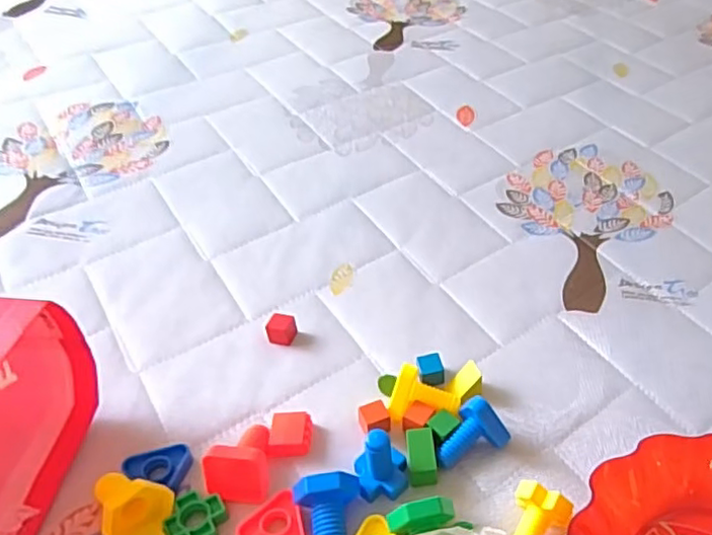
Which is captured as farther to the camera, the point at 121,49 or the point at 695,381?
the point at 121,49

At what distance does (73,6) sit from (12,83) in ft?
0.834

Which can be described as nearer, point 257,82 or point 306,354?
point 306,354

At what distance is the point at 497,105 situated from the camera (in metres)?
0.872

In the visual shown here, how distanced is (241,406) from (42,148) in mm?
470

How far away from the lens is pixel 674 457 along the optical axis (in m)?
0.429

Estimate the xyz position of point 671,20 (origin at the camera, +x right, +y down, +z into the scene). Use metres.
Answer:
(0.547, -0.427, 1.048)

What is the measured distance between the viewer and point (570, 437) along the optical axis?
47.9 cm

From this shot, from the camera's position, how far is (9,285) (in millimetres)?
671

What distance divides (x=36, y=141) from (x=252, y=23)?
0.397m

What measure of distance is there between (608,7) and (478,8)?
0.766 feet

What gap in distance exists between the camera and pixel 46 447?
51.5 cm

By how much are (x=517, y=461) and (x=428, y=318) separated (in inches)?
6.70

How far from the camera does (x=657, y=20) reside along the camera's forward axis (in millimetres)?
1052

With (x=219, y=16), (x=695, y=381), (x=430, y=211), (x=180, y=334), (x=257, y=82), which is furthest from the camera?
(x=219, y=16)

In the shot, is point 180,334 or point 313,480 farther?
point 180,334

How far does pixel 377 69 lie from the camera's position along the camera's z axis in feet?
3.150

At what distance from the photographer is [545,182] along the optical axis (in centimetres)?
73.4

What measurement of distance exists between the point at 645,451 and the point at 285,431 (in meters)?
0.274

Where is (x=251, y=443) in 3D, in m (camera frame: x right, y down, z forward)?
(-0.075, 0.133, 0.488)

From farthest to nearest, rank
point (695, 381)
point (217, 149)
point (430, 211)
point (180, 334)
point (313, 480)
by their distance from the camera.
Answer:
point (217, 149) > point (430, 211) > point (180, 334) > point (695, 381) > point (313, 480)

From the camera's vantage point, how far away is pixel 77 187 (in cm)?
77.6

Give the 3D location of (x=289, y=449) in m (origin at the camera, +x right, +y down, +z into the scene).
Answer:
(-0.048, 0.140, 0.491)
